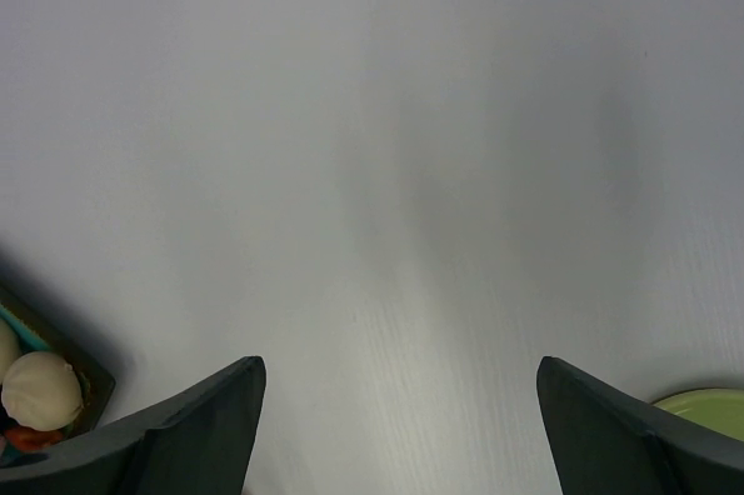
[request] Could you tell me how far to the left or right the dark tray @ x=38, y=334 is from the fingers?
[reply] 0.27 metres left
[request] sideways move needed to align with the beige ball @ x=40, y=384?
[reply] 0.25 metres left
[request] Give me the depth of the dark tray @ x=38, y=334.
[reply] 0.36 metres
